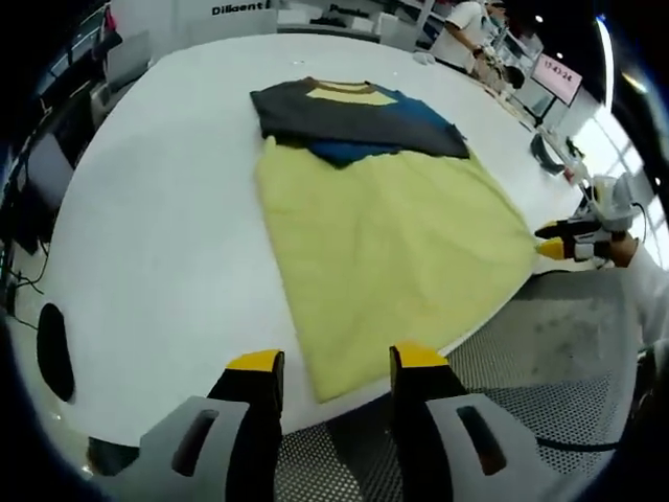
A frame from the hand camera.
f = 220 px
(1) Calculate the distance from the spot at column 401, row 319 to the spot at column 371, row 274. Measure in cm. A rough figure will do. Write numbers in words.
Solution: four centimetres
(2) what depth is the spot at column 371, row 274 at
Measure in cm. A rough figure will do. Write numbers in words.
Solution: seventeen centimetres
(3) What is the distance between the camera and the spot at column 401, row 319 (cm)? A rough figure will do. Write numbers in words.
Solution: sixteen centimetres
